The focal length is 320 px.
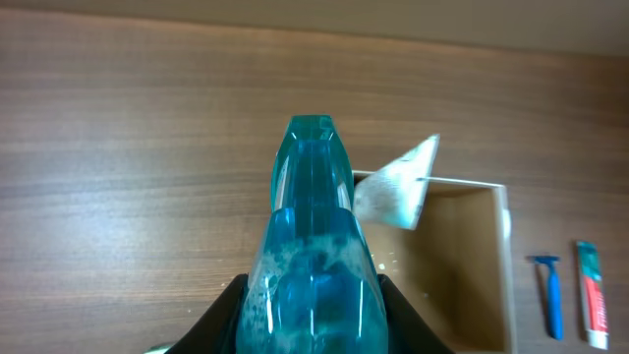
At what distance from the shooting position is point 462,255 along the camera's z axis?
17.04 inches

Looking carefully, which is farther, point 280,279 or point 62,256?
point 62,256

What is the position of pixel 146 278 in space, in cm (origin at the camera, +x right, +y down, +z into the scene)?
(-20.6, 12.3, 38.8)

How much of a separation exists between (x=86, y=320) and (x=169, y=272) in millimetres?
103

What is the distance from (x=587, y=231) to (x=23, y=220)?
784mm

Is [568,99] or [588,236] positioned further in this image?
[568,99]

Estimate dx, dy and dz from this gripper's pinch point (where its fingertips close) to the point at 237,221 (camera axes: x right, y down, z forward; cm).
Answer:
(-10.1, 2.3, 32.2)

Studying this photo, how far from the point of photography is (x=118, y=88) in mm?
431

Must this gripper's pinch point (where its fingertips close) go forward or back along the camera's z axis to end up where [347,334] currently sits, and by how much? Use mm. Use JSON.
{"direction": "back", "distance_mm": 32}

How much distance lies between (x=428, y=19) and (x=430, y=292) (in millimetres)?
390

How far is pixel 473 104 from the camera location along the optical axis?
50.5 cm

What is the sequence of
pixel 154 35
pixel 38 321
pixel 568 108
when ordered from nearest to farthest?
pixel 38 321, pixel 154 35, pixel 568 108

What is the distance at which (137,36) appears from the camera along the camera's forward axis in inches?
17.74

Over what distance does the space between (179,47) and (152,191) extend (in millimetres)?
210

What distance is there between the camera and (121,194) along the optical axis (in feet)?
1.325

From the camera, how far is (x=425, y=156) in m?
0.251

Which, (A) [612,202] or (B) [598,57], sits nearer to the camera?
(A) [612,202]

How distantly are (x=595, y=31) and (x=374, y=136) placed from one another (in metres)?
0.393

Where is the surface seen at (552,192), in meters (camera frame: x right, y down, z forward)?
(0.372, 0.022, 0.494)

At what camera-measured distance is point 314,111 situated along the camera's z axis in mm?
465

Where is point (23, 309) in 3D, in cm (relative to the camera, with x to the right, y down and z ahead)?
(-33.6, 15.1, 36.3)

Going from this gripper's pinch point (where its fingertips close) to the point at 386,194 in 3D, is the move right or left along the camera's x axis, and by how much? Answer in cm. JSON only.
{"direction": "right", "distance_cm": 6.4}

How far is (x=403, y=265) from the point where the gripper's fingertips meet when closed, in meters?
0.371

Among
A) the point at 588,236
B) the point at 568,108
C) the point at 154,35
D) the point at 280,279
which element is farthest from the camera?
the point at 568,108

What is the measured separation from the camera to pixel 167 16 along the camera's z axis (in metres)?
0.452

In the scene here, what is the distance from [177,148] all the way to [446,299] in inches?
16.46

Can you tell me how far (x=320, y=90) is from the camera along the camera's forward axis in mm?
473
